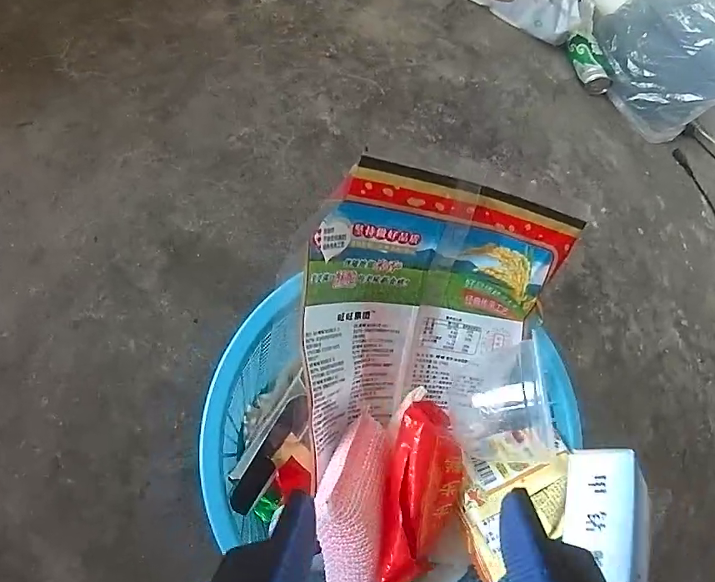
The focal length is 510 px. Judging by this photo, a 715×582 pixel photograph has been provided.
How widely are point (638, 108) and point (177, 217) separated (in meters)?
0.788

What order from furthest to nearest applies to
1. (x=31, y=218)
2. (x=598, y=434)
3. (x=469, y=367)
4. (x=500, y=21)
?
(x=500, y=21), (x=598, y=434), (x=31, y=218), (x=469, y=367)

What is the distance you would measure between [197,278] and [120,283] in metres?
0.079

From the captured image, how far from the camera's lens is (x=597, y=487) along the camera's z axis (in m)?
0.141

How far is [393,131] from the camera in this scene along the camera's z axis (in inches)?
24.65

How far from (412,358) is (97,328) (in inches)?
12.59

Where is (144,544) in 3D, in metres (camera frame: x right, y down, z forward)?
(-0.203, 0.224, 0.405)

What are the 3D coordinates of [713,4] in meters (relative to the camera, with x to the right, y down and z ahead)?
(0.531, -0.488, 0.574)

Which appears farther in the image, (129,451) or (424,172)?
(129,451)

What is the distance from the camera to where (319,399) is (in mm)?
261

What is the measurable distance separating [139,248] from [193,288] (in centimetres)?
7.2

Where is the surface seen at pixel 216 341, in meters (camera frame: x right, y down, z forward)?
(-0.137, 0.046, 0.486)

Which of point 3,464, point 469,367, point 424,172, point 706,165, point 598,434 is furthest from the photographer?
point 706,165

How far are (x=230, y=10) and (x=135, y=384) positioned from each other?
0.491 metres

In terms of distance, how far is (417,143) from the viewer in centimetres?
63.3

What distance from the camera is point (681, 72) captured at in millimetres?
701

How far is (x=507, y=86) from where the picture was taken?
72.8 centimetres

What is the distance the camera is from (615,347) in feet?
2.150

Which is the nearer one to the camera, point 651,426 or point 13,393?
point 13,393

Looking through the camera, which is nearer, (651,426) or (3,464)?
(3,464)

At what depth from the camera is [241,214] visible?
0.531m

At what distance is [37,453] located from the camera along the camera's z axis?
397 millimetres

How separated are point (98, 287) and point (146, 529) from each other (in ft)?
0.771
